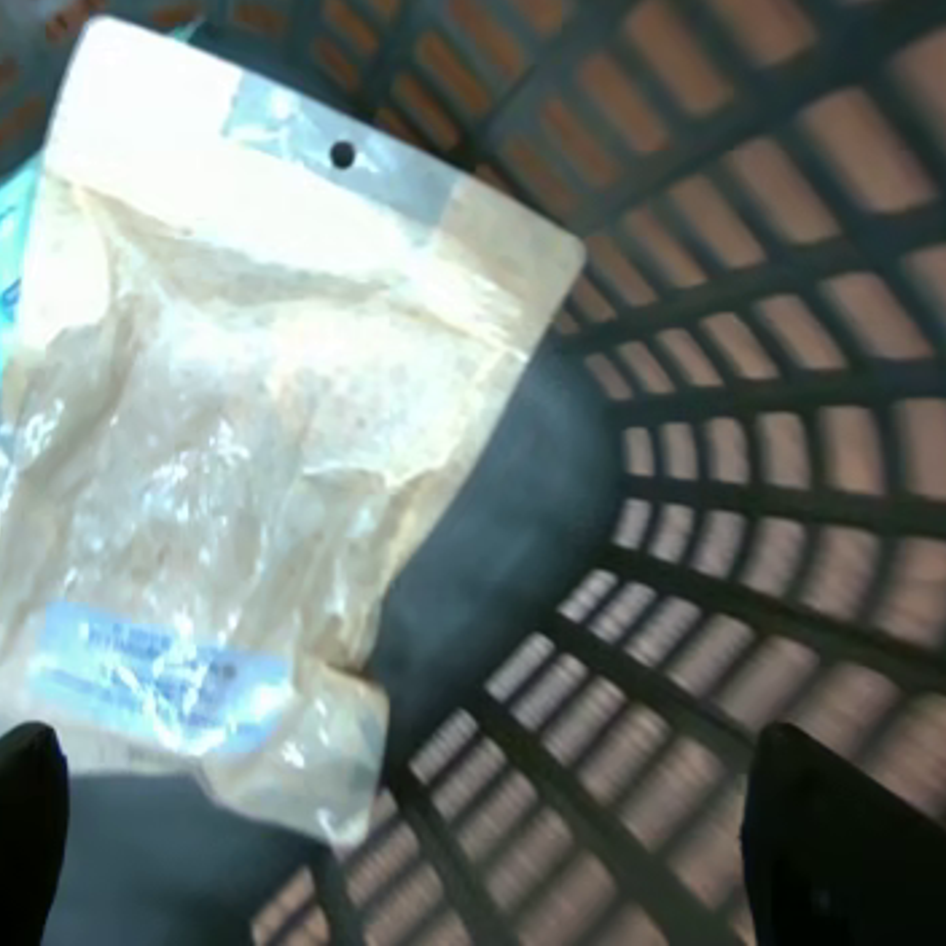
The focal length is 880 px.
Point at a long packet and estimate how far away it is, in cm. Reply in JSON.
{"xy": [291, 291], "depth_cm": 26.6}
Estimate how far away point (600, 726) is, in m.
0.240
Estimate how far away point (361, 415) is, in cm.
27.6
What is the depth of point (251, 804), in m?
0.282
